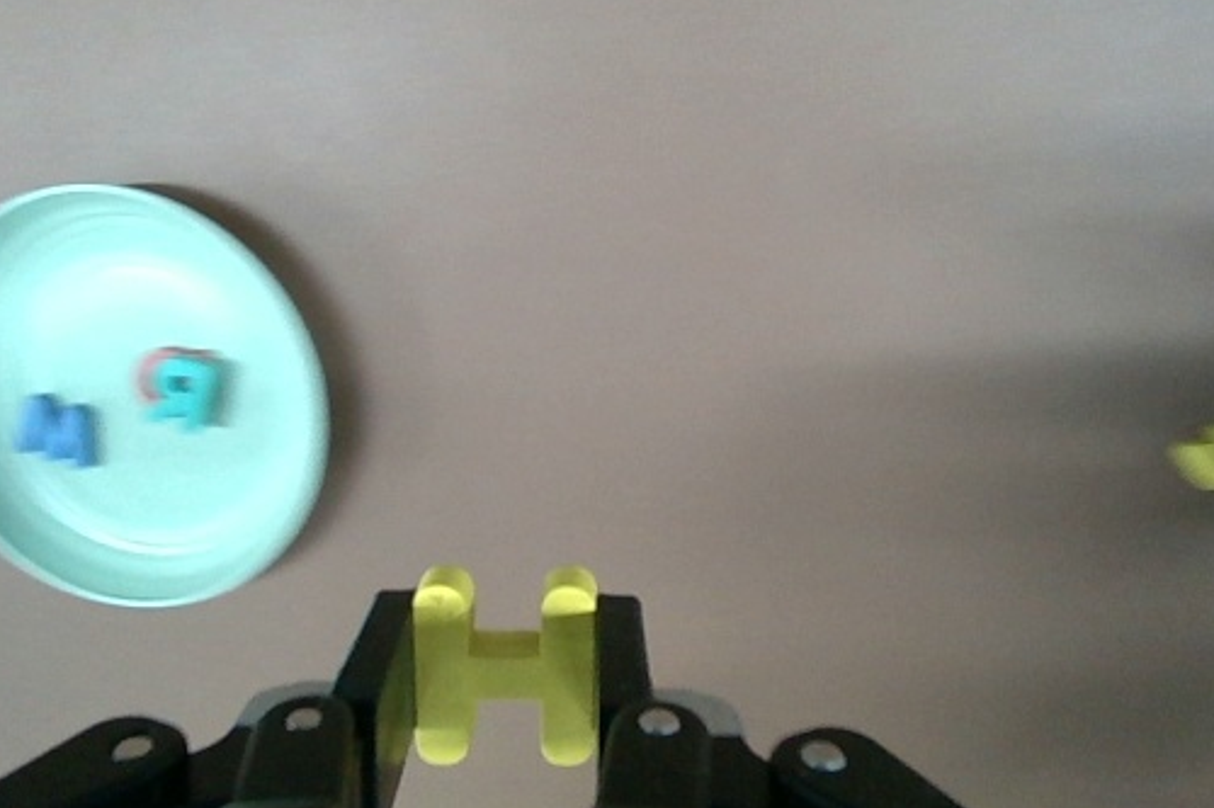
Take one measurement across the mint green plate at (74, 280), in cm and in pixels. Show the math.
Physical size ≈ 19.7 cm
Opposite edges: (117, 188), (117, 602)
Apparent size = 602 − 188 = 414 px
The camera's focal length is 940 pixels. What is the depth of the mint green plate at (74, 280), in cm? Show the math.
Depth = focal length × physical size / apparent size = 940 × 19.7 / 414 = 44.7 cm
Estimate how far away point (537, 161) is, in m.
0.399
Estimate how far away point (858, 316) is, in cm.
39.4
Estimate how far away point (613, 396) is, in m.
0.416
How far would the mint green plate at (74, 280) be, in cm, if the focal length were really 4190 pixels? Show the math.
Depth = focal length × physical size / apparent size = 4190 × 19.7 / 414 = 199.4 cm
